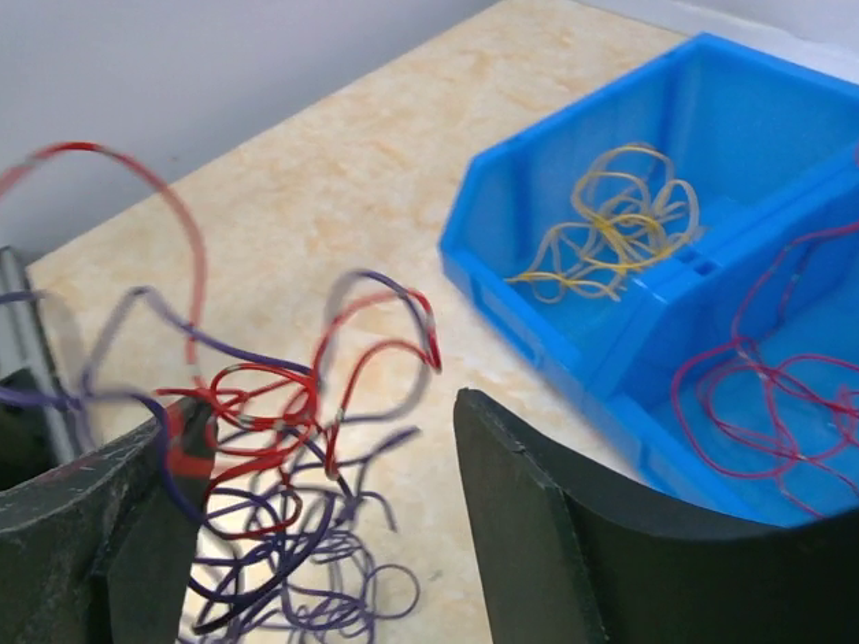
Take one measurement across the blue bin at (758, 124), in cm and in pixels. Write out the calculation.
Physical size: about 24.8 cm
Opposite edges: (489, 319), (784, 61)
Apparent size = sqrt((784 - 489)^2 + (319 - 61)^2) = 392 px
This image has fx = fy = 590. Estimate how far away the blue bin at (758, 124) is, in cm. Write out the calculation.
Distance from the camera = focal length * physical size / apparent size = 590 * 24.8 / 392 = 37.3 cm
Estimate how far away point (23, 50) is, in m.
0.564
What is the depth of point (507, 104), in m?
0.610
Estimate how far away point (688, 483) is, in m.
0.288
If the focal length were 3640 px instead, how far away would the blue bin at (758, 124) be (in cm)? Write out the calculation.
Distance from the camera = focal length * physical size / apparent size = 3640 * 24.8 / 392 = 230.3 cm
